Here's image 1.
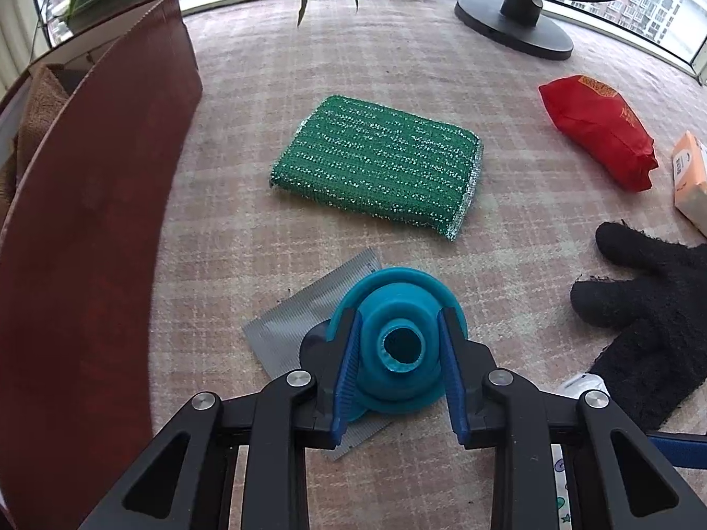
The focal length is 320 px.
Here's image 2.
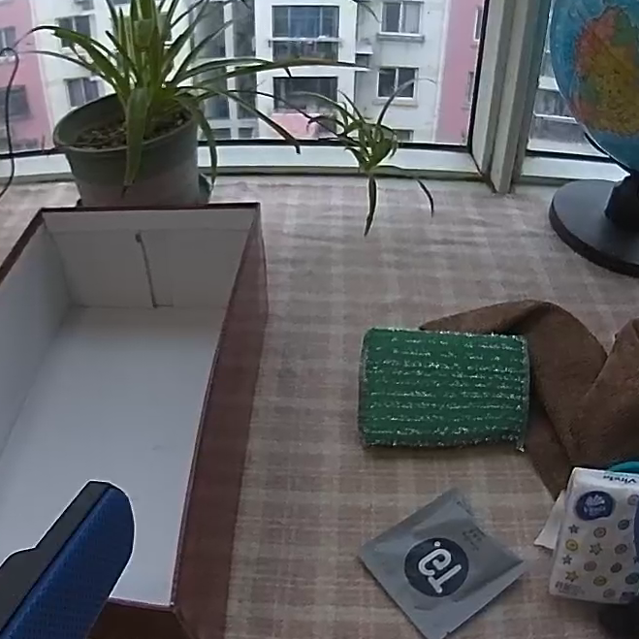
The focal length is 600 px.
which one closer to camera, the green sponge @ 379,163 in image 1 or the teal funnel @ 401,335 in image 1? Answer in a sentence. From the camera's viewpoint, the closer of the green sponge @ 379,163 in image 1 and the teal funnel @ 401,335 in image 1 is the teal funnel.
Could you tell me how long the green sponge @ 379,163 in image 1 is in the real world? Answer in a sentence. The object referred to as the green sponge @ 379,163 in image 1 is roughly 0.113 m long.
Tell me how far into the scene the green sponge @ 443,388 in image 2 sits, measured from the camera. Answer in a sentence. The distance from the camera to the green sponge @ 443,388 in image 2 comes out to 0.397 m.
